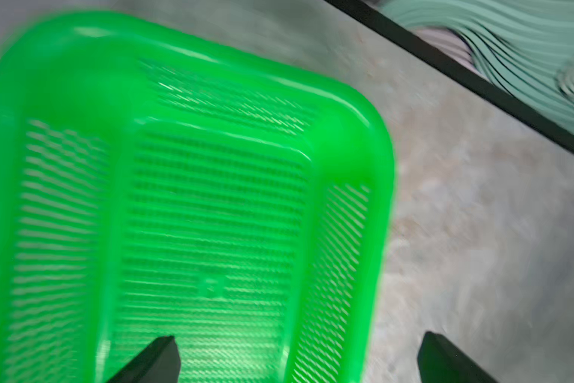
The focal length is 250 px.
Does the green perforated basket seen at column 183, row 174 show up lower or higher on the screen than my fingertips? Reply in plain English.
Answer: In the image, the green perforated basket seen at column 183, row 174 appears higher than the fingertips.
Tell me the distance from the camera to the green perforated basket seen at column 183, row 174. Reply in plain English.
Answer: From where the picture was taken, the green perforated basket seen at column 183, row 174 is about 9.5 inches away.
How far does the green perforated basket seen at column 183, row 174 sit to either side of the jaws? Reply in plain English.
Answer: Relative to the jaws, the side-to-side position of the green perforated basket seen at column 183, row 174 is 4.3 inches to the left.
